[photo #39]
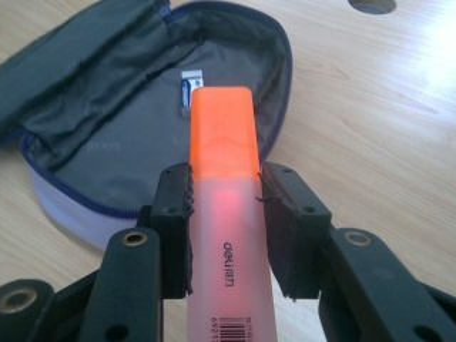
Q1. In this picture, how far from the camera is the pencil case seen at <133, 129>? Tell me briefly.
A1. The pencil case seen at <133, 129> sits about 23.0 cm away.

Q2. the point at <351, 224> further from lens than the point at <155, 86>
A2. no

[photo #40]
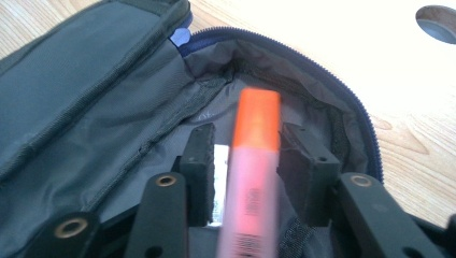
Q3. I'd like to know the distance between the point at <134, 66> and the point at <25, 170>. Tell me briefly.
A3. I get 7.4 cm.

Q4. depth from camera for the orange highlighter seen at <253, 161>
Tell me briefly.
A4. Somewhere near 9.5 cm.

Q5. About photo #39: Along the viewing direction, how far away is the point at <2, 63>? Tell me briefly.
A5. Roughly 26.1 cm.

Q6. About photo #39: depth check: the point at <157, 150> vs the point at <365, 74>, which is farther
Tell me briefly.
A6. That would be the point at <365, 74>.

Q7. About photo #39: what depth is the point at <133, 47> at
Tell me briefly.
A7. 25.7 cm, roughly.

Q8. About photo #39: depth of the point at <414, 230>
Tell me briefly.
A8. 20.4 cm or so.

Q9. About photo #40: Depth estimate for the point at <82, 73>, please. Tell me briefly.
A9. 13.0 cm.

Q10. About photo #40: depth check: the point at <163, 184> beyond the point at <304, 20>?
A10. no

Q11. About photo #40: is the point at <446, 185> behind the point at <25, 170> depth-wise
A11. yes

